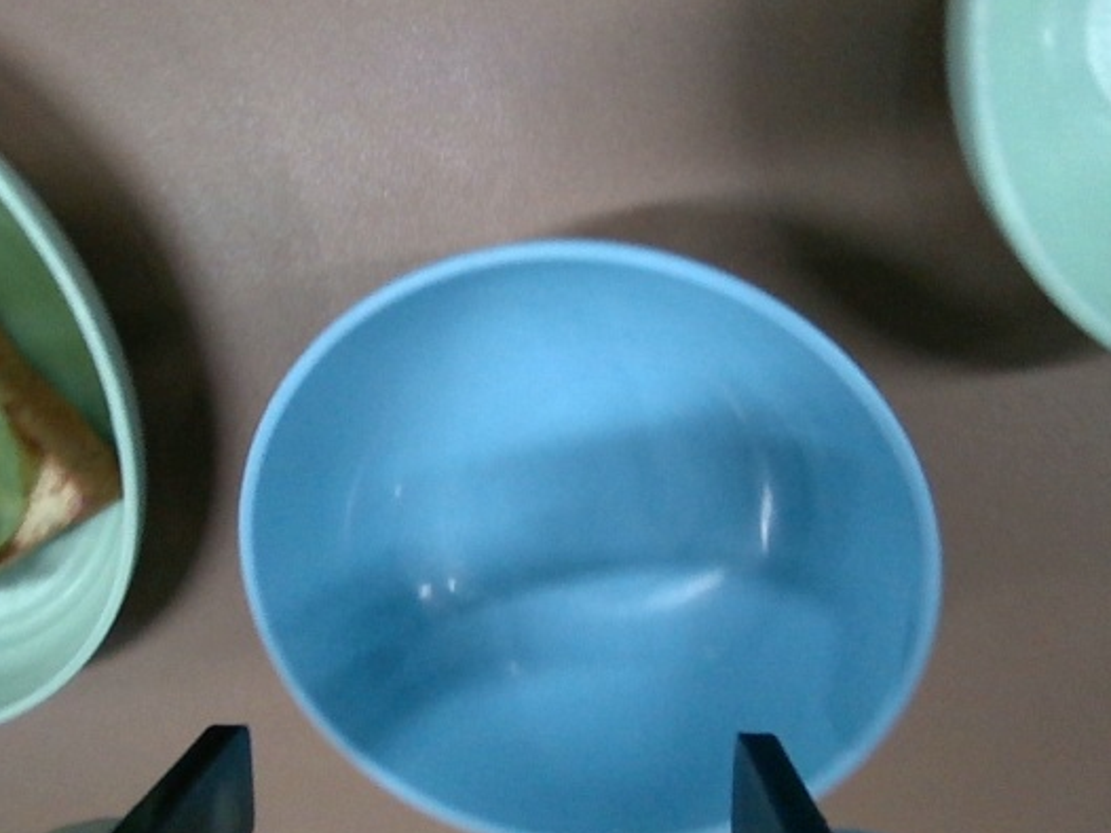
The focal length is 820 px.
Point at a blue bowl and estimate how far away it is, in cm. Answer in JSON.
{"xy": [590, 544], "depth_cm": 20.9}
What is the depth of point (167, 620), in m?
0.242
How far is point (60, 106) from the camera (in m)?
0.187
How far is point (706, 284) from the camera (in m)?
0.131
